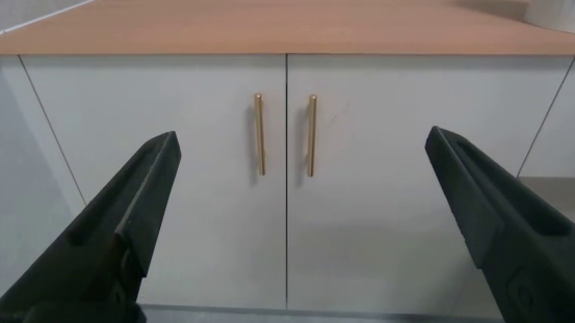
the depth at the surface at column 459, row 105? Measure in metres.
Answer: 0.514 metres
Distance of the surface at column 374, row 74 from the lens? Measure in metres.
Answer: 0.486 metres
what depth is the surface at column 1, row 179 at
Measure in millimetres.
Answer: 508 millimetres
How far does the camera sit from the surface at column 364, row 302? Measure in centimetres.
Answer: 85.7 centimetres
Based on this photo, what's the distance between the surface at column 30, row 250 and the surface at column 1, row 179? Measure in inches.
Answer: 5.6 inches
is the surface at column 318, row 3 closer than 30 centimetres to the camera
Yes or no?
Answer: no
